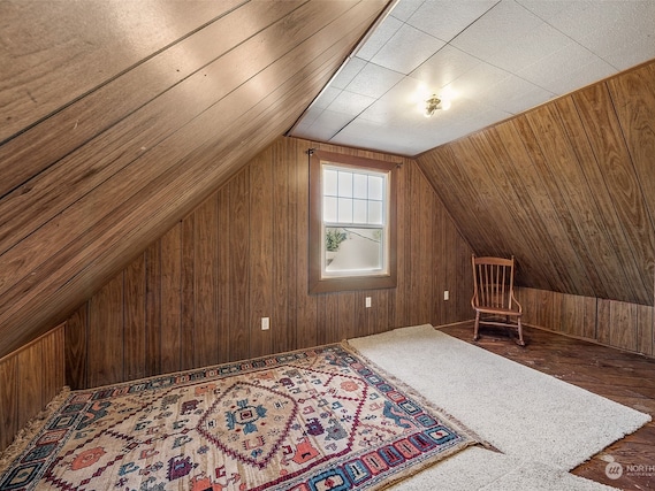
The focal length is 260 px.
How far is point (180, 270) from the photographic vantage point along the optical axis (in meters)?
2.25

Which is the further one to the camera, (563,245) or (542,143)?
(563,245)

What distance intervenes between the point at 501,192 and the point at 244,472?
3.21 m

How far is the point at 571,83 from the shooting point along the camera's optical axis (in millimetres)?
1724

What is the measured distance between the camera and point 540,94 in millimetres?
1871

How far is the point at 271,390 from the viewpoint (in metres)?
1.95

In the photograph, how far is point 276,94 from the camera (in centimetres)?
129

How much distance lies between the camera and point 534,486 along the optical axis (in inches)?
47.4

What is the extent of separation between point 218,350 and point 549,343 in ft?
11.5

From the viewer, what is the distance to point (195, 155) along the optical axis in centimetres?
112

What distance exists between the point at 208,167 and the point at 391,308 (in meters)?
2.60

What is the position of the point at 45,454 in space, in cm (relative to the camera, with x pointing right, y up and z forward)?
(-152, -113, 137)

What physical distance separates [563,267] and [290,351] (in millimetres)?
3158

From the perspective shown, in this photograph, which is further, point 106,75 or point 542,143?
point 542,143

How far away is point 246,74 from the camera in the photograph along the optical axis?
0.84 meters

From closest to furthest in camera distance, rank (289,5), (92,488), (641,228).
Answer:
(289,5)
(92,488)
(641,228)

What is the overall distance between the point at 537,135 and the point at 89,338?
12.9ft

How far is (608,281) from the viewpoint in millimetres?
2730

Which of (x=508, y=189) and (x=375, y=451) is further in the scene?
(x=508, y=189)

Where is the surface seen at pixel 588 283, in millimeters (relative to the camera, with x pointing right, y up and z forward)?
(2873, -418, 2924)

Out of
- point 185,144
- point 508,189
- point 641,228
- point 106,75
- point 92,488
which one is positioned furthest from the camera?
point 508,189

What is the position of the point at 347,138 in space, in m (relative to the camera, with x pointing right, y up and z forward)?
(0.20, 1.13, 2.74)

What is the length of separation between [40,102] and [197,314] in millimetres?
2203
